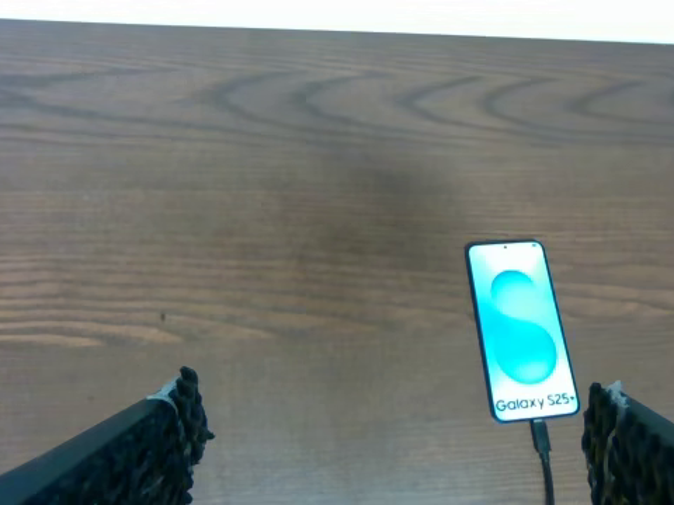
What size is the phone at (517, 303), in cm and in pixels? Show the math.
Real span ≈ 15.6 cm
Edge pixels: (507, 241), (537, 417)
Span in the image = √((537 - 507)² + (417 - 241)²) = 179 px
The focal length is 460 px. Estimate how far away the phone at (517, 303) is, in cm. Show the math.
Distance from the camera = focal length × real span / span in the image = 460 × 15.6 / 179 = 40.1 cm
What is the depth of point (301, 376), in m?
0.37
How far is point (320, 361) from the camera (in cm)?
37.5
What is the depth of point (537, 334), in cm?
39.7
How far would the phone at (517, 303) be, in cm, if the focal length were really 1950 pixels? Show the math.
Distance from the camera = focal length × real span / span in the image = 1950 × 15.6 / 179 = 169.9 cm
